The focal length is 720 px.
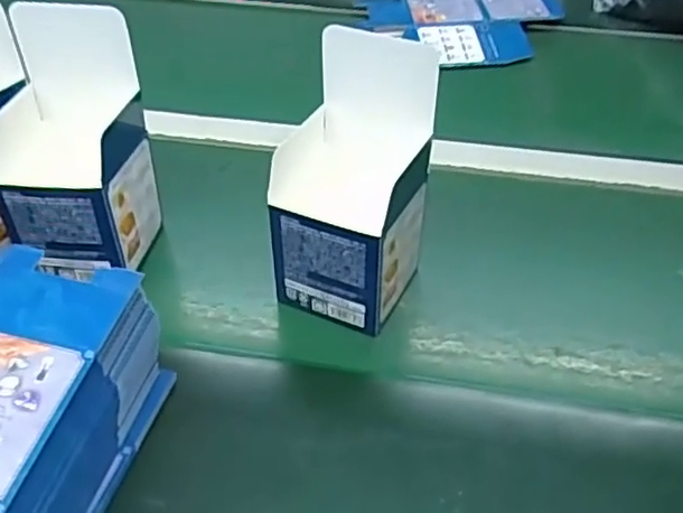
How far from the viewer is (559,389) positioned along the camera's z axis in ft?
1.56

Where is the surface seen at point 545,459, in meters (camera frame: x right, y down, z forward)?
(0.122, 0.122, 0.431)

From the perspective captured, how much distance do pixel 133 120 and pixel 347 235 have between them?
0.18 m

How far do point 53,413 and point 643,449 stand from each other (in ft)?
1.09

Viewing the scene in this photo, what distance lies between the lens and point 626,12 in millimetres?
820

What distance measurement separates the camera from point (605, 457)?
16.89 inches

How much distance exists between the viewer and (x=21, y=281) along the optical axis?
39.3 cm

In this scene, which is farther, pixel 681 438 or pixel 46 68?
pixel 46 68

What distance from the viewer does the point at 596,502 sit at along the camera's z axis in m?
0.41

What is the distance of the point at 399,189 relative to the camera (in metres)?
0.45

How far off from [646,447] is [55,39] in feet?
1.51

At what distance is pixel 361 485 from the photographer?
422 millimetres

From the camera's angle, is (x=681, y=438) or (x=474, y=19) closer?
(x=681, y=438)

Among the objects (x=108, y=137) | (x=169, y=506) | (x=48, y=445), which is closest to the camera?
(x=48, y=445)

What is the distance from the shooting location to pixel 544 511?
1.347 feet

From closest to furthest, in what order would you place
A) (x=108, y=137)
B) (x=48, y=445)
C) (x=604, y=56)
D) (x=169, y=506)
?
(x=48, y=445), (x=169, y=506), (x=108, y=137), (x=604, y=56)

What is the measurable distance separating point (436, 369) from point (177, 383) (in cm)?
17.0

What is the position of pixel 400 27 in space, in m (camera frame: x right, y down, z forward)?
(0.066, -0.256, 0.804)

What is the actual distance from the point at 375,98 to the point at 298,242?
0.11 metres

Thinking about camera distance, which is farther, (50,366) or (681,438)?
(681,438)

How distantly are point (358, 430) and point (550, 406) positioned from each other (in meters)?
0.12

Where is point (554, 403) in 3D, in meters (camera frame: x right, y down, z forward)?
(0.137, 0.095, 0.464)

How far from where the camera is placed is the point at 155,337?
1.446 ft
